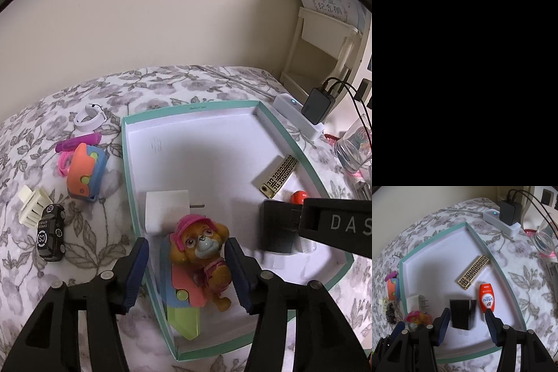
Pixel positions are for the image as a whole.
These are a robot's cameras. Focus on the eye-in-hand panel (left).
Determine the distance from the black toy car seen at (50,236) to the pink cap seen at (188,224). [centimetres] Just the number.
15.4
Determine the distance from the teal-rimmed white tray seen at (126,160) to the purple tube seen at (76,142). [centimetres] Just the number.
9.7
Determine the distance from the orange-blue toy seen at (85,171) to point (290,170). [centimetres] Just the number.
25.9
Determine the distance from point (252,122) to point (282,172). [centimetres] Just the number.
11.8
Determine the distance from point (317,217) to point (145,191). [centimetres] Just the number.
17.3
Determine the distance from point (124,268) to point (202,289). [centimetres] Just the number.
8.4
